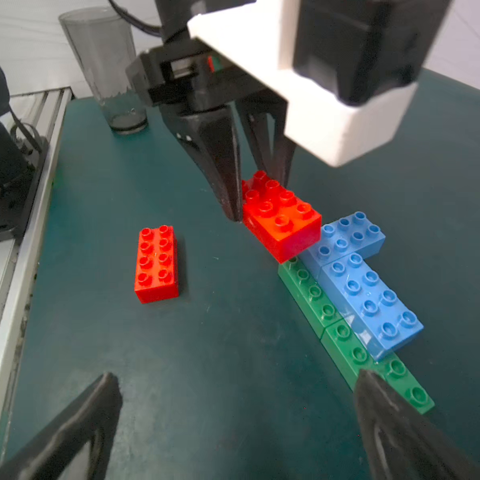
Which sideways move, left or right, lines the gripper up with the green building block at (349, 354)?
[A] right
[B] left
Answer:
[A]
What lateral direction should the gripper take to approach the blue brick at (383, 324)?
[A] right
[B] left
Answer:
[A]
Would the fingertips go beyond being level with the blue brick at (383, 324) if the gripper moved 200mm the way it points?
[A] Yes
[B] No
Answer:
[A]
